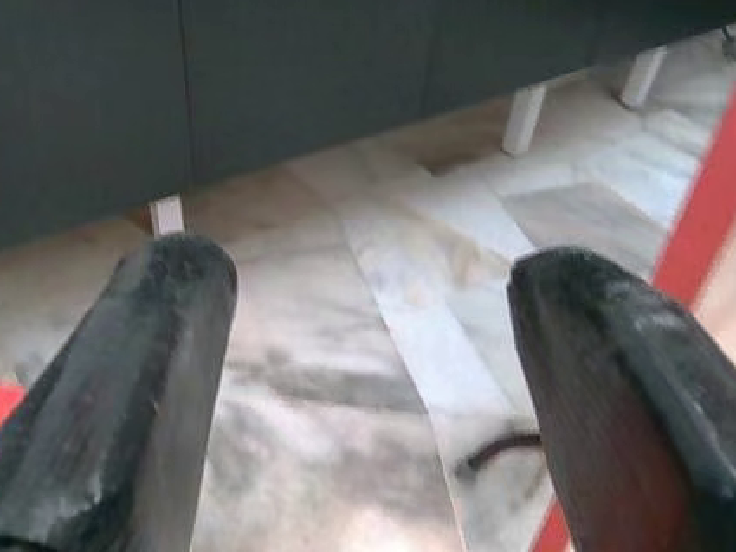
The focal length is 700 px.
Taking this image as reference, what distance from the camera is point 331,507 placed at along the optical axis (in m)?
0.827

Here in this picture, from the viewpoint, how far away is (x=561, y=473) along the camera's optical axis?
86 millimetres

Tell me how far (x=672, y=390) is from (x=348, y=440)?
0.858 meters

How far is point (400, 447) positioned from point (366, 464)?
0.053 metres

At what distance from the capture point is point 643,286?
0.080 metres

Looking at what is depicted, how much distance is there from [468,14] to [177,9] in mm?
418

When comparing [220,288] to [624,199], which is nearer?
[220,288]

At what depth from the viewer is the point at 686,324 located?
0.237ft

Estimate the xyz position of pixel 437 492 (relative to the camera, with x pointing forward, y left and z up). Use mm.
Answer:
(857, -84, -265)

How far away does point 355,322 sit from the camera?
3.410ft

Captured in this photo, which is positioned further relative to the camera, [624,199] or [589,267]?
[624,199]

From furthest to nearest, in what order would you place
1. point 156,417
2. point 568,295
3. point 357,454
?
1. point 357,454
2. point 568,295
3. point 156,417

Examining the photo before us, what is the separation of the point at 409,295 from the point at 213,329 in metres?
1.011

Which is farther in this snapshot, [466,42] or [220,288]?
[466,42]

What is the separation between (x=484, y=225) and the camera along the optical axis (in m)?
1.231

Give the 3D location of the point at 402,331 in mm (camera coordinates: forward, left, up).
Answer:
(1038, -50, -82)

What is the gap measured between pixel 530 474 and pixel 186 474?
2.873 ft

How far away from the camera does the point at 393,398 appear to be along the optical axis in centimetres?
95.0

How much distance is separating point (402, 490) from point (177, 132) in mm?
510

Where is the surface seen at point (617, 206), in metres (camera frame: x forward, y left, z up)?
(1.312, -0.456, 0.127)

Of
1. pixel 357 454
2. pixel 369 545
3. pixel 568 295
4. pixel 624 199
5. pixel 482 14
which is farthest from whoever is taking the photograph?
pixel 624 199

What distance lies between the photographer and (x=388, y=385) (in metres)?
0.965

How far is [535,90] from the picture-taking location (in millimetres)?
1308
